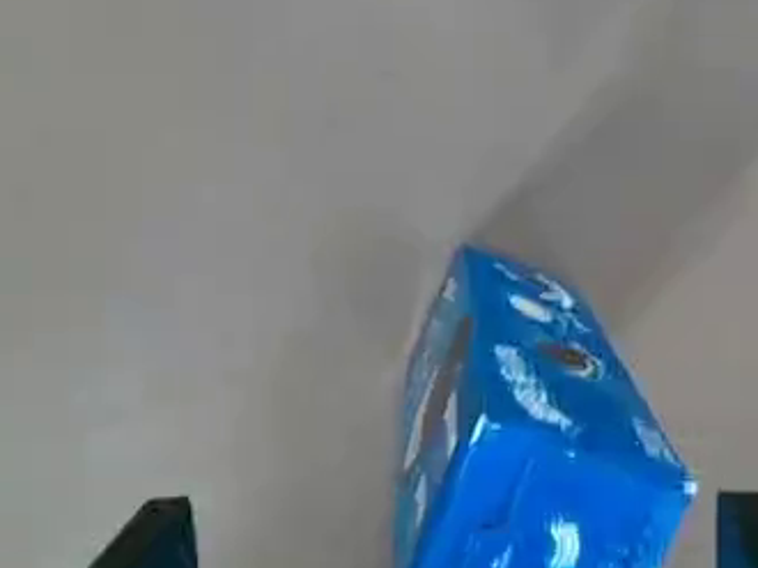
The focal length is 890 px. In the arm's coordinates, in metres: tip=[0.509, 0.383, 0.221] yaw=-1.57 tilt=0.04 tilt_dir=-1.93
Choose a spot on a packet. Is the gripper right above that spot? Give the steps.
Packet: pixel (524, 518)
Spot straight below the gripper: (469, 386)
Offset right in the image ~ 0.012 m
Offset up in the image ~ -0.023 m
Image right, in the arm's axes = (cos(yaw), sin(yaw)) = (cos(-1.57), sin(-1.57)) = (0.001, -1.000)
Image up, in the arm's axes = (-sin(yaw), cos(yaw)) = (1.000, 0.001)
Move = offset right * image right + offset up * image up = 0.012 * (0.001, -1.000) + (-0.023) * (1.000, 0.001) = (-0.023, -0.012) m
Target = tip + move = (0.509, 0.383) + (-0.023, -0.012) = (0.486, 0.371) m
Distance to move = sqrt((-0.023)**2 + (-0.012)**2) = 0.026 m
Lined up (within 0.02 m)? 0.026 >= 0.02, so no
